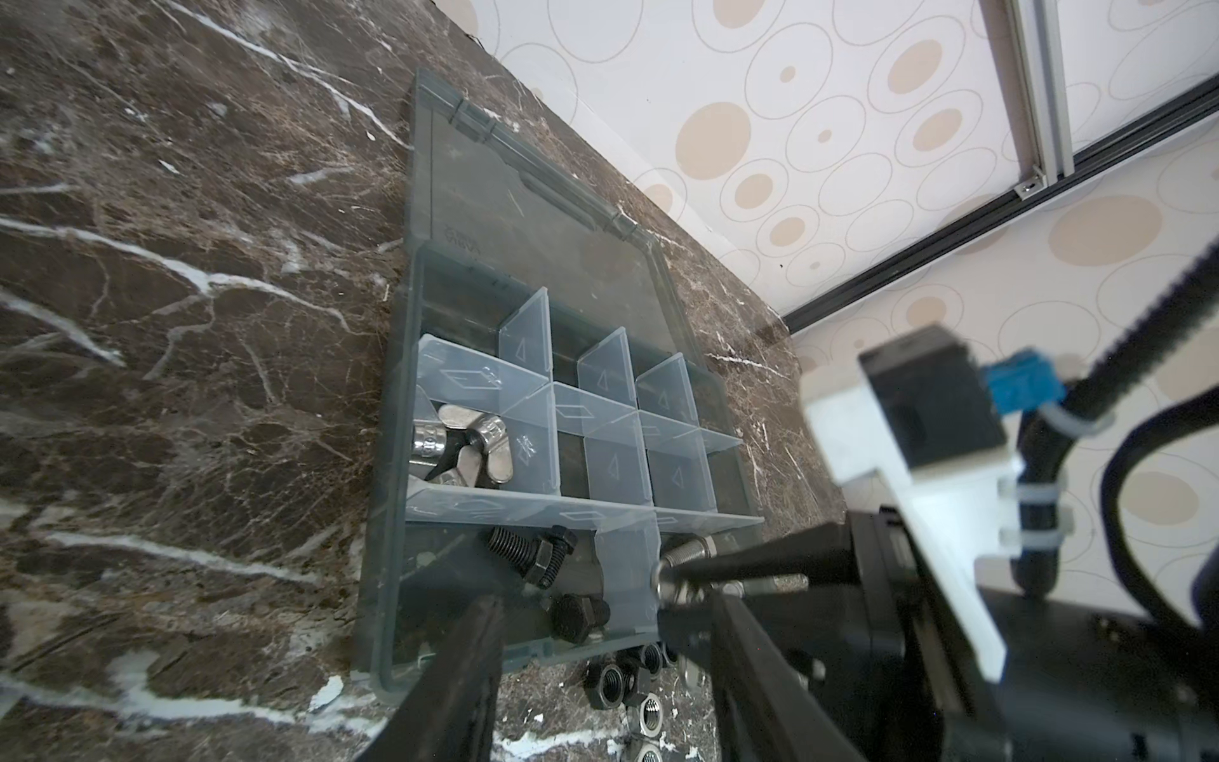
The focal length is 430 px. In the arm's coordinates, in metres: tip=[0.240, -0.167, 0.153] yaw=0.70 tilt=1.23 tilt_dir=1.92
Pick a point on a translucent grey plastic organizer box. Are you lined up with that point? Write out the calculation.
Translucent grey plastic organizer box: at (539, 329)
Spot straight below the gripper: (362, 666)
Offset right in the picture ≈ 0.036 m
Offset up in the picture ≈ 0.161 m
Picture right, in the arm's axes = (cos(yaw), sin(yaw)) = (cos(0.70), sin(0.70)) = (0.765, 0.644)
Picture up, in the arm's axes = (-sin(yaw), cos(yaw)) = (-0.644, 0.765)
Move = offset right * picture right + offset up * picture up = 0.036 * (0.765, 0.644) + 0.161 * (-0.644, 0.765) = (-0.076, 0.146) m
Goal = tip + move = (0.240, -0.167) + (-0.076, 0.146) = (0.164, -0.021) m
Distance to move = sqrt((-0.076)^2 + 0.146^2) = 0.165 m
Lined up (within 0.02 m)? 0.165 >= 0.02, so no
